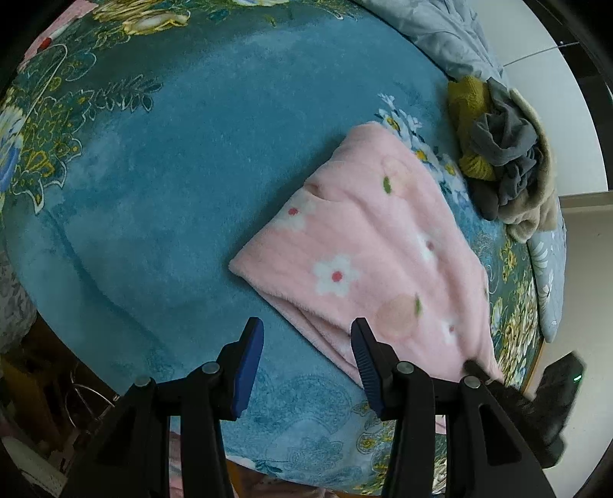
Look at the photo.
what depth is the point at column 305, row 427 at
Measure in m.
0.226 meters
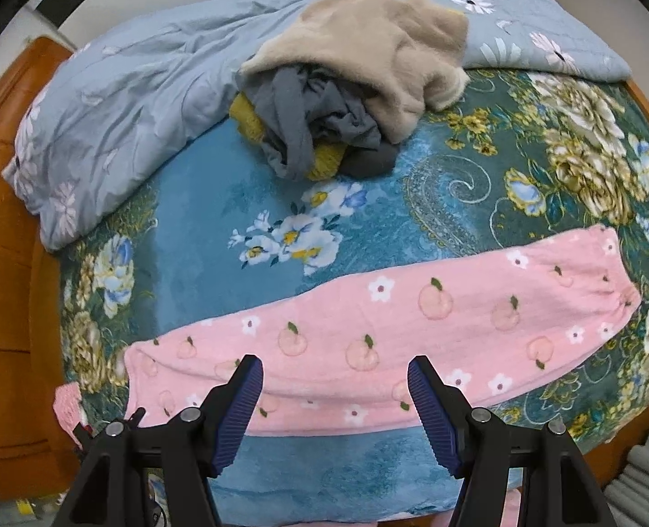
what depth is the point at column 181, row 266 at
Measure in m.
0.490 meters
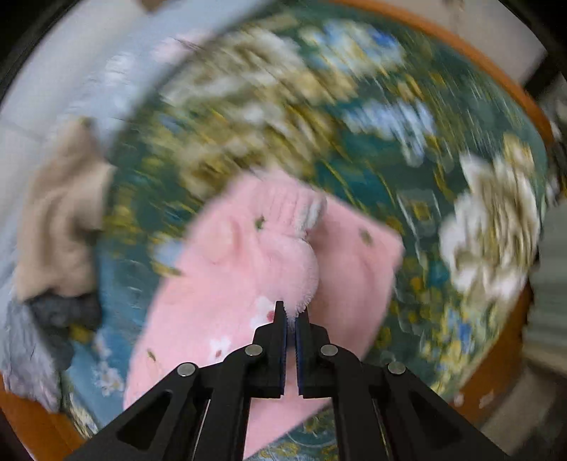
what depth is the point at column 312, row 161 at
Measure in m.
0.257 meters
